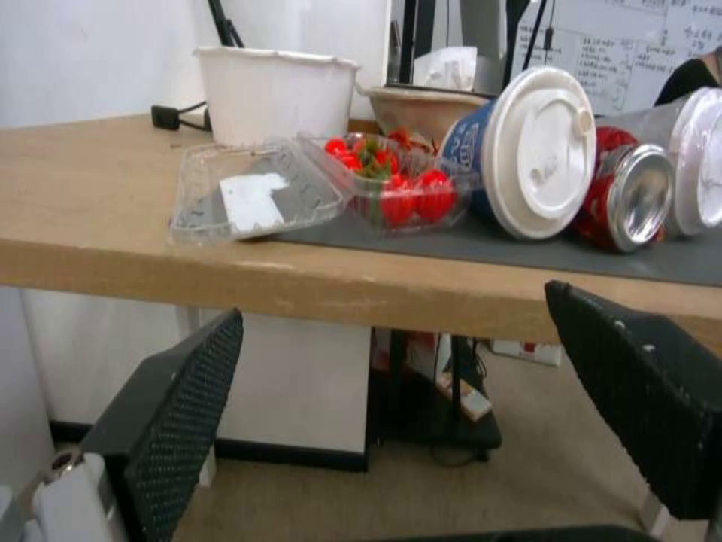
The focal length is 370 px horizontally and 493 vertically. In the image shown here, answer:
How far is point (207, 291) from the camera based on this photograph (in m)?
0.197

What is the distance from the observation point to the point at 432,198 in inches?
9.38

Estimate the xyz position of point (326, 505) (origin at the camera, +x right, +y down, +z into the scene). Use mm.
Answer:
(-101, 455, 976)

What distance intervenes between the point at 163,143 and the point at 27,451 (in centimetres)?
91.5

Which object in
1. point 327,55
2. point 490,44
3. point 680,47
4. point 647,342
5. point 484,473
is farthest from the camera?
point 680,47

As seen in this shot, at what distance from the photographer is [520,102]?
236mm

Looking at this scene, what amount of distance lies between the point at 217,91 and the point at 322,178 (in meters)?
0.261

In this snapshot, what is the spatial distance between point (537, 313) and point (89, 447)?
190 millimetres

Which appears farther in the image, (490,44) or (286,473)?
(490,44)

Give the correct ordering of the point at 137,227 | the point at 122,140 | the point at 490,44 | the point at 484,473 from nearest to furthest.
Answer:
the point at 137,227
the point at 122,140
the point at 484,473
the point at 490,44

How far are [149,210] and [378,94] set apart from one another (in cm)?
27.8

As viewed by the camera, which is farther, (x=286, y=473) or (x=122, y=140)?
(x=286, y=473)

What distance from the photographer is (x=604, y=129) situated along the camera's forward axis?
0.293 metres

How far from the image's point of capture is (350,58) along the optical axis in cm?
72.2

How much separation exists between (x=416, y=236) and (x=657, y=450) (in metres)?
0.179

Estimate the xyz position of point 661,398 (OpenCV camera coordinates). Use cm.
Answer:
(5.9, 1.8, 7.3)

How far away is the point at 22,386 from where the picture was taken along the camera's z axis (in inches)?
36.29

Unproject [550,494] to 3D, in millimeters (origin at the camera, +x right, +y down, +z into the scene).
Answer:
(539, 477, 1072)

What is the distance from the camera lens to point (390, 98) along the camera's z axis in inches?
17.41

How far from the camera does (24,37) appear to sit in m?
0.766

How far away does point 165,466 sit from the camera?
0.076 metres

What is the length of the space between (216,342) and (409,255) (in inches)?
5.61

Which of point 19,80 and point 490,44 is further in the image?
point 490,44
